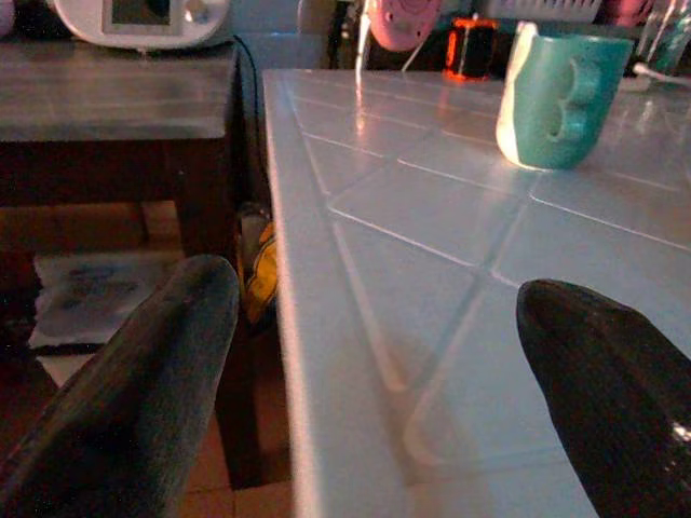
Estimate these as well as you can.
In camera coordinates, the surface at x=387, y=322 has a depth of 17.5 centimetres.
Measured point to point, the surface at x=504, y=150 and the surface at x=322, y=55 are 70.6 centimetres apart.
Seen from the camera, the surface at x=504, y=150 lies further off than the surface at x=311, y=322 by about 16.3 centimetres.
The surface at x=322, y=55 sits 92.4 centimetres from the camera.
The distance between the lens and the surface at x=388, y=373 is 15.2 centimetres.
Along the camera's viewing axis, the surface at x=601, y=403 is 7.1 centimetres out.
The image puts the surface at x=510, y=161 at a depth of 34.2 centimetres.
